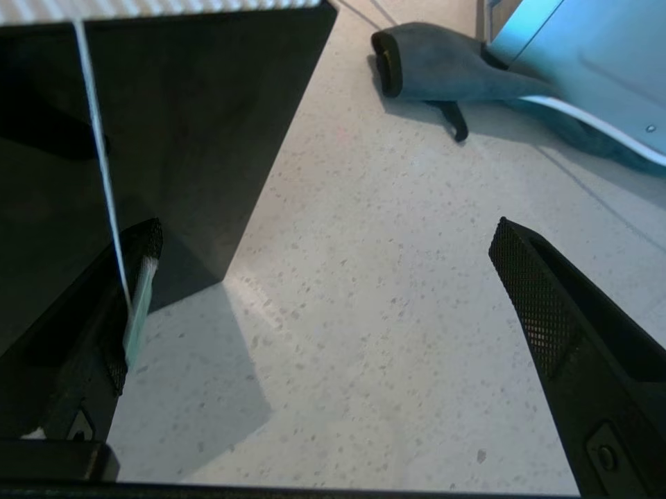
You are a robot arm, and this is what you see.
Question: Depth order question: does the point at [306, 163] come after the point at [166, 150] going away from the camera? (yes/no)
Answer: yes

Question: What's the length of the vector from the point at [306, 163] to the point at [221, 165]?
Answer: ~16.7 centimeters

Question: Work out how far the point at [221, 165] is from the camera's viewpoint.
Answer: ~15.3 centimeters

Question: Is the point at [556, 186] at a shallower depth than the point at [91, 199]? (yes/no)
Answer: no

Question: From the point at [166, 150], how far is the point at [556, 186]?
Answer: ~39.5 centimeters

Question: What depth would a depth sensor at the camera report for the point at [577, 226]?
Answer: ~40.6 centimeters

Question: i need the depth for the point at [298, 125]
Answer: ~33.3 centimeters

